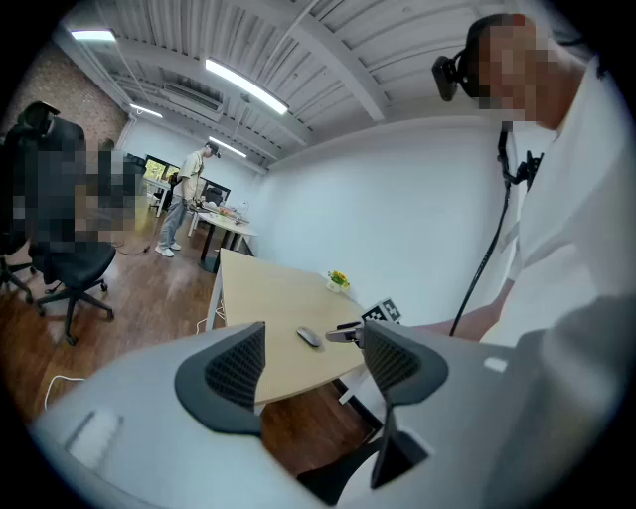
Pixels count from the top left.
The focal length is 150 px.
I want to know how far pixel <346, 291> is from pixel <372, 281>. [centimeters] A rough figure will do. ~27 centimeters
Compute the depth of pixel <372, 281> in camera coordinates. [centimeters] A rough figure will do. It's roughly 119 centimeters from the lens.
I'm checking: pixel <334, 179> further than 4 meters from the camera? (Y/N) N.
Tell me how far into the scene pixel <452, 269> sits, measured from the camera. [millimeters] 775 millimeters, roughly.
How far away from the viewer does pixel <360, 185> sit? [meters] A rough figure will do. Its depth is about 1.57 meters.
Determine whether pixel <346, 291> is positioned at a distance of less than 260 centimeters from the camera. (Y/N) Y.
